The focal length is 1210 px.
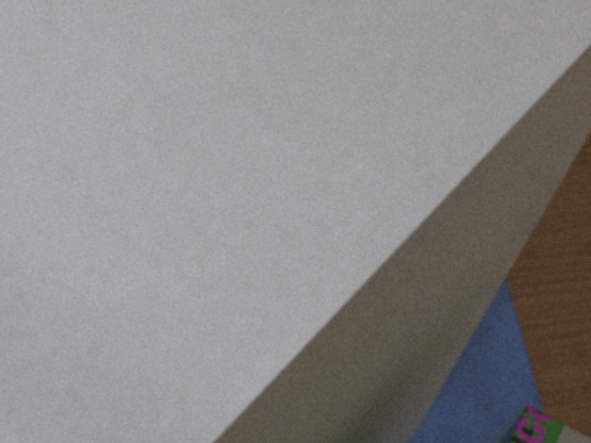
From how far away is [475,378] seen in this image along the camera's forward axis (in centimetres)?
74.1

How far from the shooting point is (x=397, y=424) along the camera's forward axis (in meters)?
0.577

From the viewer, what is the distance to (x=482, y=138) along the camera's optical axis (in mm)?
280

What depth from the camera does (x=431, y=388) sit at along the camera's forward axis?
0.602m

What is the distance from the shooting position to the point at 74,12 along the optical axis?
0.287 m

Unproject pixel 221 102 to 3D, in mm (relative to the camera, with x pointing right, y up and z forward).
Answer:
(-17, 27, 279)

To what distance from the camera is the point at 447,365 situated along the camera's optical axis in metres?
0.586

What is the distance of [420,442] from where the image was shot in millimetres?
719

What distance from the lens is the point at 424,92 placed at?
11.22 inches

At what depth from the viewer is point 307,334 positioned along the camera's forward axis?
0.254 m
